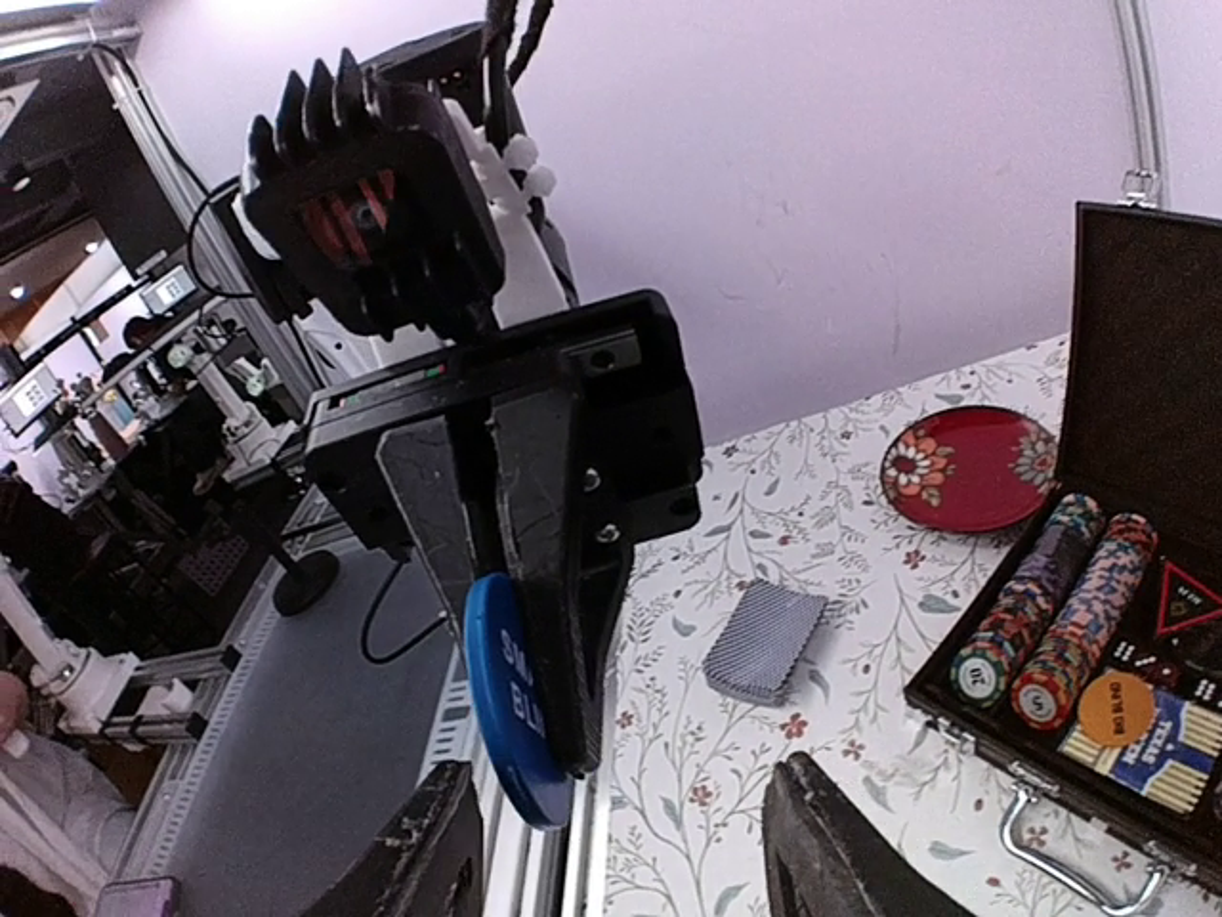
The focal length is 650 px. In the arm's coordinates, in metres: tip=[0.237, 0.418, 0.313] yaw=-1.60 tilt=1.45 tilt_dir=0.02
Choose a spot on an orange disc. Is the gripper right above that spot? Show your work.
Orange disc: pixel (1114, 707)
Going straight down, the gripper lands: below the image
Offset right in the image ≈ 0.192 m
Offset up in the image ≈ 0.102 m
Image right, in the arm's axes = (cos(yaw), sin(yaw)) = (cos(-1.60), sin(-1.60)) = (-0.029, -1.000)
Image up, in the arm's axes = (-sin(yaw), cos(yaw)) = (1.000, -0.029)
Move = offset right · image right + offset up · image up = 0.192 · (-0.029, -1.000) + 0.102 · (1.000, -0.029) = (0.096, -0.195) m
Target = tip + move = (0.237, 0.418) + (0.096, -0.195) = (0.333, 0.223) m
Distance to move = √(0.096² + (-0.195)²) = 0.217 m
Lined up (within 0.02 m)? 0.217 ≥ 0.02, so no
